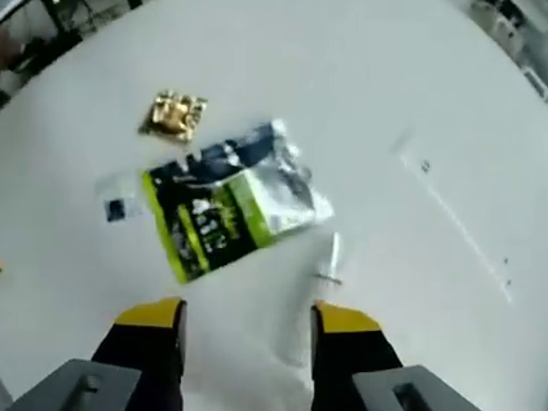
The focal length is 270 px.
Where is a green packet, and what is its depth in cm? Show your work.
Location: (222, 204)
Edges: (158, 230), (304, 166)
Size in the image = √((304 - 158)² + (230 - 166)²) = 159 px
Actual size ≈ 15.5 cm
Depth = focal length × actual size / size in the image = 270 × 15.5 / 159 = 26.3 cm
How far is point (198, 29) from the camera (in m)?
0.35
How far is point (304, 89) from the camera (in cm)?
31.0
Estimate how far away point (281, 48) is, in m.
0.34
